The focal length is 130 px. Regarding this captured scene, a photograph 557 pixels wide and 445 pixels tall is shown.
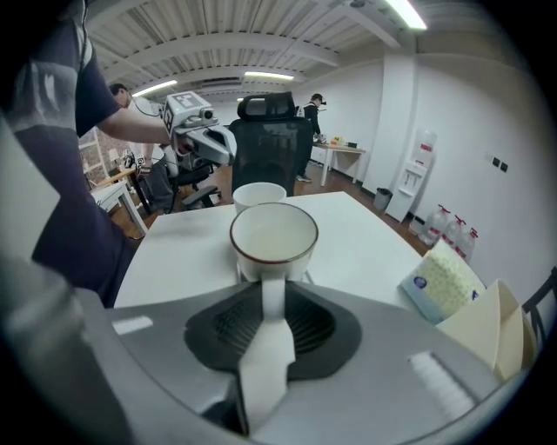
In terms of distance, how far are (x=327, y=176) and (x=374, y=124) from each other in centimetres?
152.6

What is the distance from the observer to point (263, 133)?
68.0 cm

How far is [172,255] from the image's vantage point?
0.211 meters

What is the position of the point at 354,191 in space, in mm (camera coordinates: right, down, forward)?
(1533, -514, 2330)

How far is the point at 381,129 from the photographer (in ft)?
5.308

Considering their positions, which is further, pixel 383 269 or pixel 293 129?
pixel 293 129

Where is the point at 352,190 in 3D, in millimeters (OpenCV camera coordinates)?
(1518, -538, 2367)

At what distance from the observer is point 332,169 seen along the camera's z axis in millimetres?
3299

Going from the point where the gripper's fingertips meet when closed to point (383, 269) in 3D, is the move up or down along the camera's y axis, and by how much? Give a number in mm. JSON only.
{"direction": "down", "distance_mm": 44}

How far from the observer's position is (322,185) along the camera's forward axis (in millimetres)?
2521

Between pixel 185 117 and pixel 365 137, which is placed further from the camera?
pixel 365 137

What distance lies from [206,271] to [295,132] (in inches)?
29.25

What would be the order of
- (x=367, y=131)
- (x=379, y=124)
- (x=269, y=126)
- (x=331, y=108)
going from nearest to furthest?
1. (x=269, y=126)
2. (x=379, y=124)
3. (x=367, y=131)
4. (x=331, y=108)

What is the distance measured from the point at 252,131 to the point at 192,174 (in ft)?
4.157

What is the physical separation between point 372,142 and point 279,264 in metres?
3.072

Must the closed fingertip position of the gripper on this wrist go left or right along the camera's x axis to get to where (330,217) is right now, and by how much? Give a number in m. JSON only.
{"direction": "right", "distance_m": 0.145}

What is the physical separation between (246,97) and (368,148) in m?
2.617

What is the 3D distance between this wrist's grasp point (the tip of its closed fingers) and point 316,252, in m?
0.151

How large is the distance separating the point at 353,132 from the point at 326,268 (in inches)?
129.66

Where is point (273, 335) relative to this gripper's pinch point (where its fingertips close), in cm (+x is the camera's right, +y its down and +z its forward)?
(0.4, 8.9, 2.1)

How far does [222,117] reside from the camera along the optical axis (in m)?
4.375

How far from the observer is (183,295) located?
0.154m

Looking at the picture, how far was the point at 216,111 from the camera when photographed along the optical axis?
164.46 inches

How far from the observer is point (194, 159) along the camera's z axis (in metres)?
0.249

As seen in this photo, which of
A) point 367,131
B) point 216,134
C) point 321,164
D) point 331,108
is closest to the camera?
point 216,134

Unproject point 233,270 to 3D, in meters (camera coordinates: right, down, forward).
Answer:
(-0.070, 0.086, 0.199)

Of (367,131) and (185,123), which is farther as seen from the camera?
(367,131)
